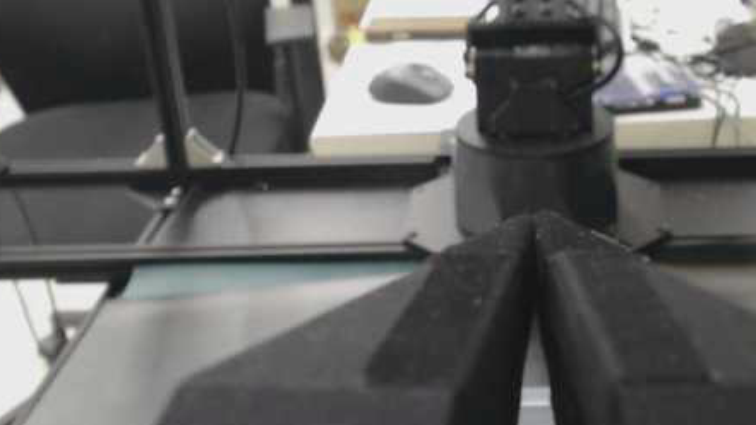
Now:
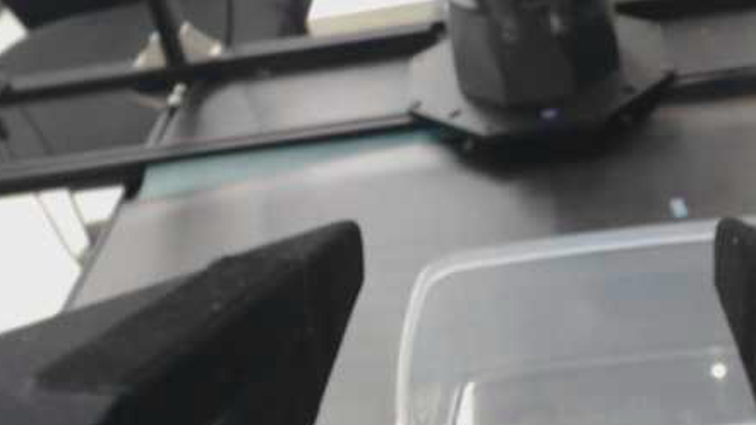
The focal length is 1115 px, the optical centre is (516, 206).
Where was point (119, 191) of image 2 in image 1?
[102, 287]
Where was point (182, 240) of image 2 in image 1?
[161, 345]
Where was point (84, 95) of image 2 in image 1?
[80, 186]
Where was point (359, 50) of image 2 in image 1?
[360, 174]
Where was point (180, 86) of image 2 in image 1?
[178, 189]
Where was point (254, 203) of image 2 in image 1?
[238, 315]
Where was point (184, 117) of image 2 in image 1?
[177, 221]
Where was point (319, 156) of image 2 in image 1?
[309, 276]
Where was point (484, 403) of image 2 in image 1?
out of view
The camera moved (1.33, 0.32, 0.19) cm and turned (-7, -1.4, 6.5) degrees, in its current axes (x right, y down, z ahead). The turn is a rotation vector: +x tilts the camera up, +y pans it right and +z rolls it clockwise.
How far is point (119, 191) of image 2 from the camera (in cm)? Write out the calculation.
Same point in image 1: (102, 287)
Lens distortion: small
Without the rotation = (102, 287) rotated by (7, 1.4, -6.5) degrees = (138, 195)
Parallax in x = 138 − 119 = 19 px
Pixels from centre = 138 − 516 = -378 px
Depth = (focal length × move right − pixels from centre × move ahead) / parallax = (1115 × 1.33 − (-378) × 0.19) / 19 = (1482.95 − (-71.82)) / 19 = 1554.77 / 19 = 81.8 cm
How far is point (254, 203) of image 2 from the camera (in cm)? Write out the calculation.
Same point in image 1: (238, 315)
Lens distortion: small
Without the rotation = (238, 315) rotated by (7, 1.4, -6.5) degrees = (275, 207)
Parallax in x = 275 − 254 = 21 px
Pixels from centre = 275 − 516 = -241 px
Depth = (focal length × move right − pixels from centre × move ahead) / parallax = (1115 × 1.33 − (-241) × 0.19) / 21 = (1482.95 − (-45.79)) / 21 = 1528.74 / 21 = 72.8 cm
